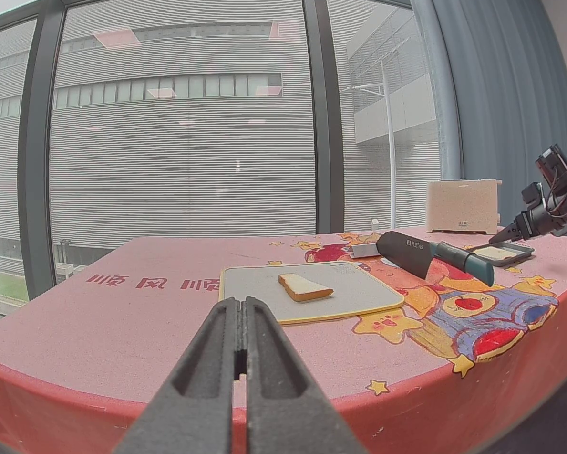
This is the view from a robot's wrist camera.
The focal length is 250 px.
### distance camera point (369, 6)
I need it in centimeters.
Estimated at 107 cm.

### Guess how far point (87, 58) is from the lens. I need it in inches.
That's 33 in.

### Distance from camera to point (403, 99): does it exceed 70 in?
no

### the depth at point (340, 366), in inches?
Roughly 9 in from the viewpoint.

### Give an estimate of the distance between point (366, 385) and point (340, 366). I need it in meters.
Approximately 0.03 m.

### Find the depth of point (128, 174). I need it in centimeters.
Maybe 101 cm.

